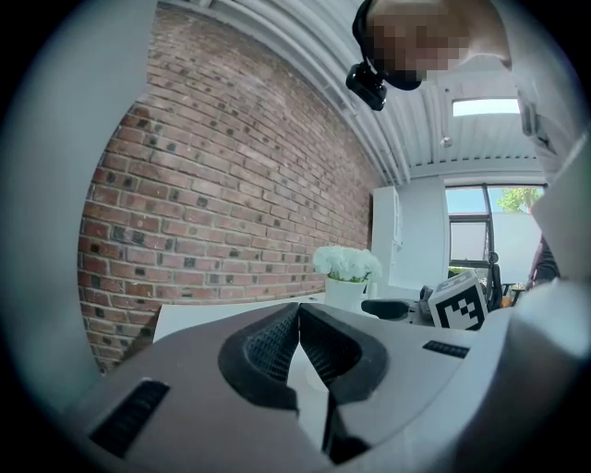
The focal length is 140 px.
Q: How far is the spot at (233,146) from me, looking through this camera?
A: 20.9 inches
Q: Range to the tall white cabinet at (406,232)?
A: 84.3 inches
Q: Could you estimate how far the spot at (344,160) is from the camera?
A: 47.9 inches
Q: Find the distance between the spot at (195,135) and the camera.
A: 16.3 inches
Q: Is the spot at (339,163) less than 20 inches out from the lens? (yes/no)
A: no
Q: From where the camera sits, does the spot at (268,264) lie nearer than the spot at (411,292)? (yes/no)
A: yes
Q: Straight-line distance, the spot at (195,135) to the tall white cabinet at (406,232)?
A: 117.2 inches
